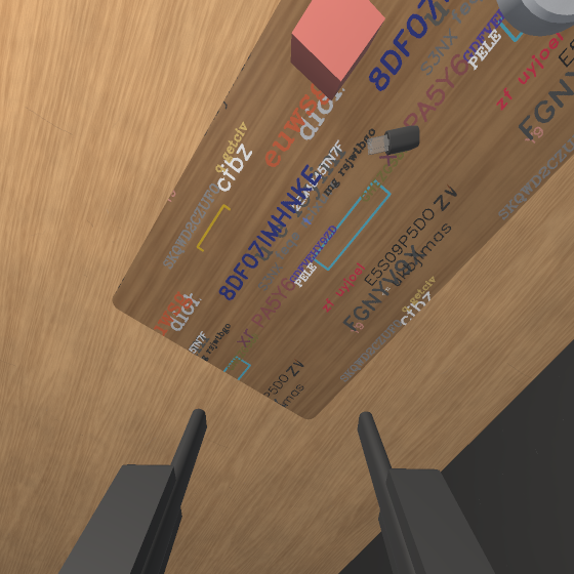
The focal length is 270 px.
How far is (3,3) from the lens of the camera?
20.1 cm

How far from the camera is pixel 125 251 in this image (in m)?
0.262

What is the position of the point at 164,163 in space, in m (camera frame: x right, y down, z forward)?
(-0.106, -0.107, 0.236)

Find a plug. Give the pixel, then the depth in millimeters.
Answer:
[395,140], 218 millimeters

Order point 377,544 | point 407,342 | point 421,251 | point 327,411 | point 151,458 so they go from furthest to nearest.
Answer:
point 377,544 → point 151,458 → point 327,411 → point 407,342 → point 421,251

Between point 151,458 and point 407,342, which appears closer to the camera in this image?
point 407,342

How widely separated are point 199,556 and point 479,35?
69.9cm

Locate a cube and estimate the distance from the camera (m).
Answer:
(333,40), 0.174 m

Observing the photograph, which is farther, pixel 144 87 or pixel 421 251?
pixel 421 251

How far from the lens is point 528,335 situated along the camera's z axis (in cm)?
29.2

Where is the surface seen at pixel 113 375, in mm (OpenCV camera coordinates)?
(-197, 100, 309)

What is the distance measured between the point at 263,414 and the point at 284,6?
382mm

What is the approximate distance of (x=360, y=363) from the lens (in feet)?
0.995

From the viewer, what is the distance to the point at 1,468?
1.173ft

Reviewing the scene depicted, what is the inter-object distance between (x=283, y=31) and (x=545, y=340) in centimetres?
38.8

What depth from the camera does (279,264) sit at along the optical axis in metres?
0.266

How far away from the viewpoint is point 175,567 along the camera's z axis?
0.428m

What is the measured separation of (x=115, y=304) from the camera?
28.0 cm

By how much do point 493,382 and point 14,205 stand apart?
521 millimetres
